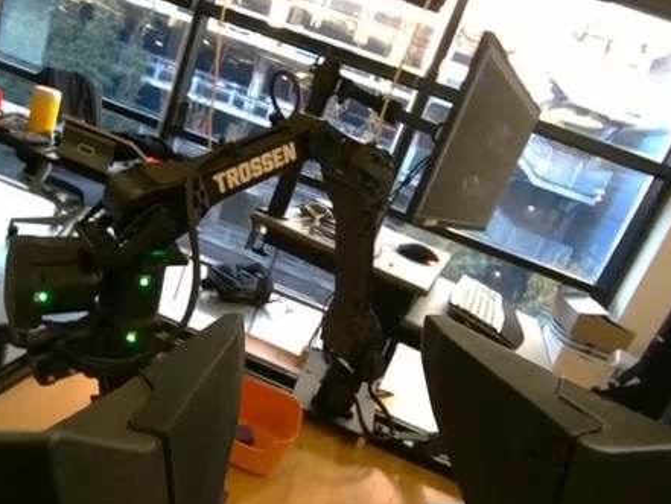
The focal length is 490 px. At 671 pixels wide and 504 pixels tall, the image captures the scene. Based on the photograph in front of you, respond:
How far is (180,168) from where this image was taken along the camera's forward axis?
0.459m

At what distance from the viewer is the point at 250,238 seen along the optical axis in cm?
126.8

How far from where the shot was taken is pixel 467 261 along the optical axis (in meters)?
3.567

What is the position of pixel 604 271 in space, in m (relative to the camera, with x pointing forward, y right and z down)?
(3.507, 1.815, 0.134)

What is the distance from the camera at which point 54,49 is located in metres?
3.438

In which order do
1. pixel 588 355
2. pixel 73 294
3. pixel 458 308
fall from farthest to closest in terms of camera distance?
pixel 588 355
pixel 458 308
pixel 73 294

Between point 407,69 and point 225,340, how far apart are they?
355.9cm

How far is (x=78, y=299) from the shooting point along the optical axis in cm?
40.5

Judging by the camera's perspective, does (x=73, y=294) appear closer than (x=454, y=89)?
Yes

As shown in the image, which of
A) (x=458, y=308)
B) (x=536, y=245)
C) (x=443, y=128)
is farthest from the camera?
(x=536, y=245)

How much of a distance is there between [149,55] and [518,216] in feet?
9.284

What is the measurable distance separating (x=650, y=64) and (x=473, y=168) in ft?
9.177

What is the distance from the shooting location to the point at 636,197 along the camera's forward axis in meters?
3.413

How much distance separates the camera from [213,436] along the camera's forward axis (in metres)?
0.079

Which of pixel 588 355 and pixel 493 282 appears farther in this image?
pixel 493 282

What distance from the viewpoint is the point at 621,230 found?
3.464 meters

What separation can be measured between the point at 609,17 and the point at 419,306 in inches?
115.53

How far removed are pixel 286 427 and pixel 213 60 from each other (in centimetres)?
328.3

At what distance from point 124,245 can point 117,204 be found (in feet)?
0.129

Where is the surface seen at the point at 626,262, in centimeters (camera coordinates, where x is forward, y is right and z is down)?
(341.9, 190.5, 7.0)

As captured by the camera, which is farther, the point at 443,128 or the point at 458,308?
the point at 458,308

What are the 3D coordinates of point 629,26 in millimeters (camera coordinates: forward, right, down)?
(3196, 1801, -1391)

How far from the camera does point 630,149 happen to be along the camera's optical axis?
10.930 feet
